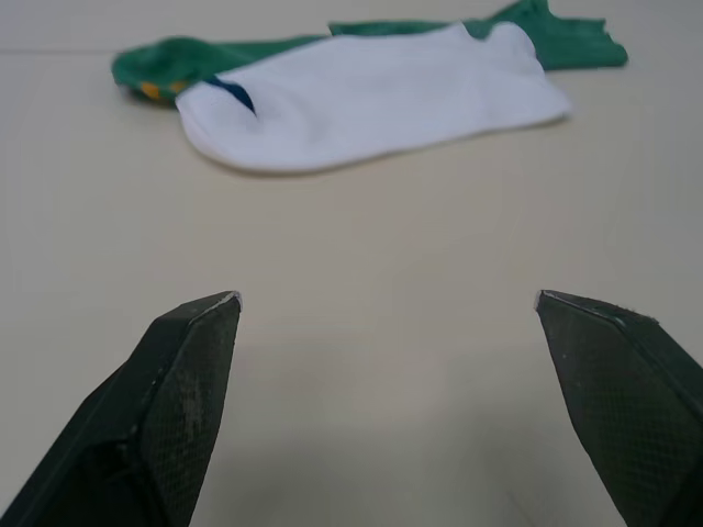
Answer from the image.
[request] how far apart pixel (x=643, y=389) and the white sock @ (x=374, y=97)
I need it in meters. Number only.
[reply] 0.231
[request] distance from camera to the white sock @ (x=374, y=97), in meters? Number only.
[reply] 0.260
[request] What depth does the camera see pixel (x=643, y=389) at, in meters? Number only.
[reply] 0.065
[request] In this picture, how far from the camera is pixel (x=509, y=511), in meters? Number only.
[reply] 0.096
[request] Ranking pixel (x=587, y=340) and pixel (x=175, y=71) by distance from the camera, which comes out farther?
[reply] pixel (x=175, y=71)
